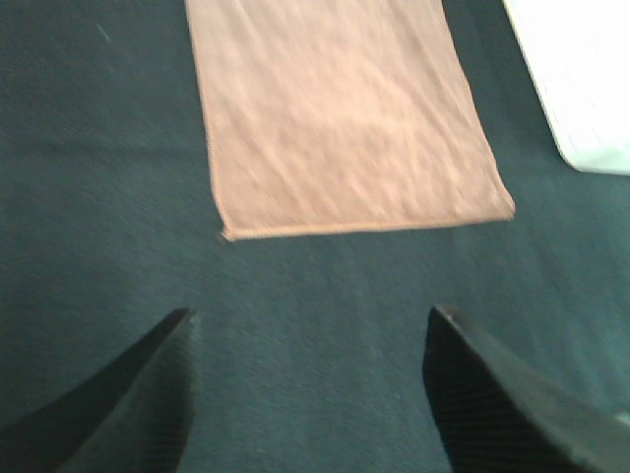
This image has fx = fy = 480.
Input: Going 20 centimetres along the direction the fingers point: short of the towel near (335, 118) still?
Output: yes
Input: Check whether the end effector's approach axis comes within 1 centimetre of the towel near (335, 118).
Output: no
